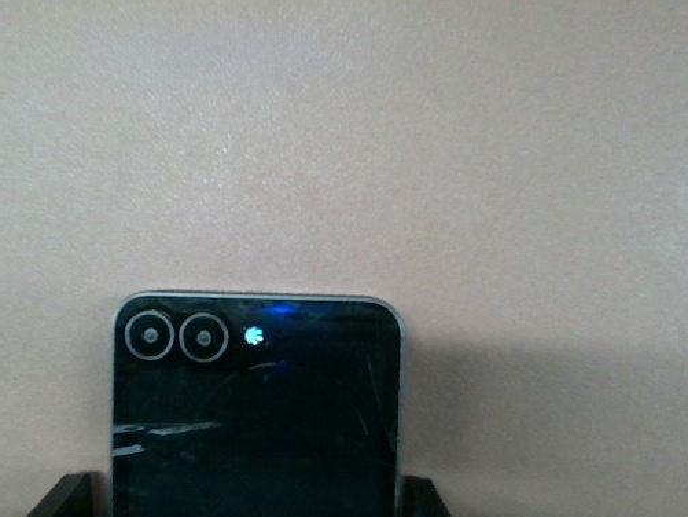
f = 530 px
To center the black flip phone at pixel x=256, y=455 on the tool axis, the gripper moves 0.3 centimetres right and 2.4 centimetres up.
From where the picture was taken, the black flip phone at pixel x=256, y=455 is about 13.3 centimetres away.
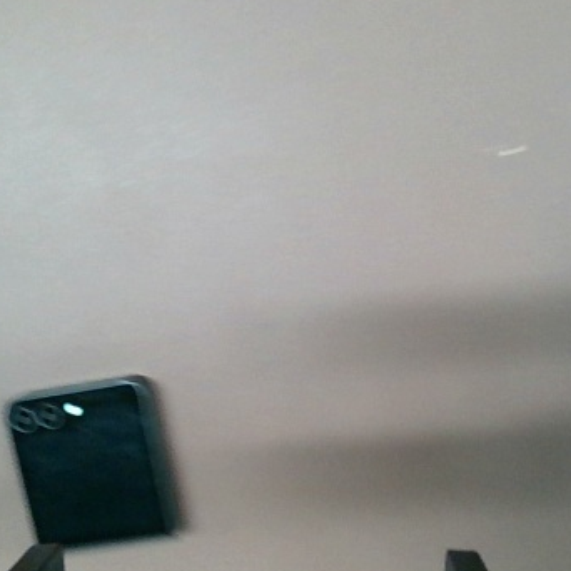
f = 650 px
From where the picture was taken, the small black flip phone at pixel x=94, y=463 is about 32.4 centimetres away.
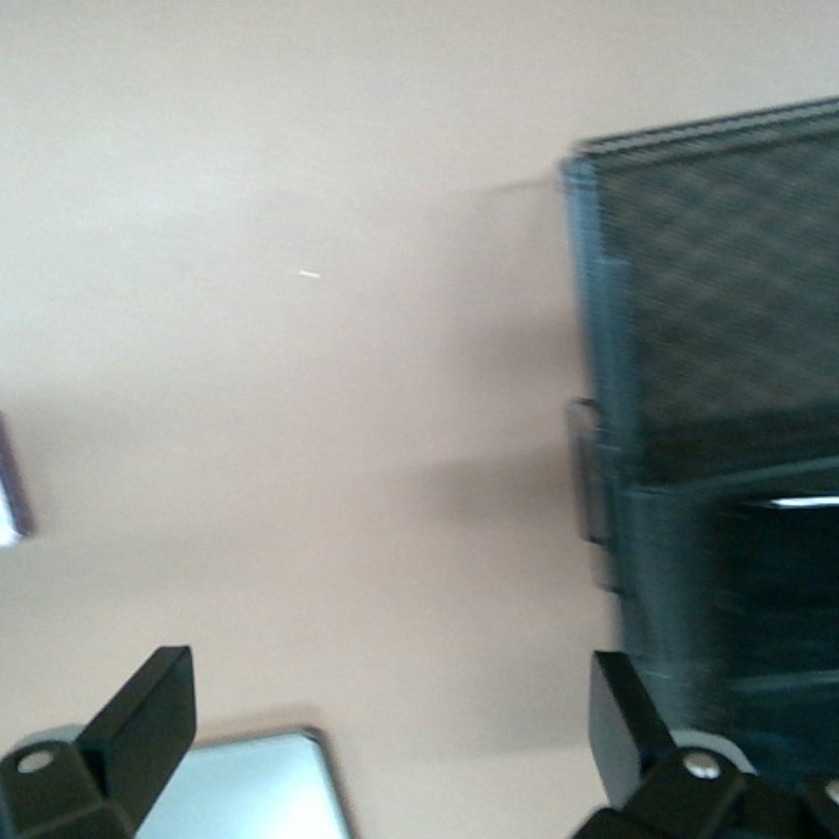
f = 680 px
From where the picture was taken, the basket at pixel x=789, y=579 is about 28.5 centimetres away.
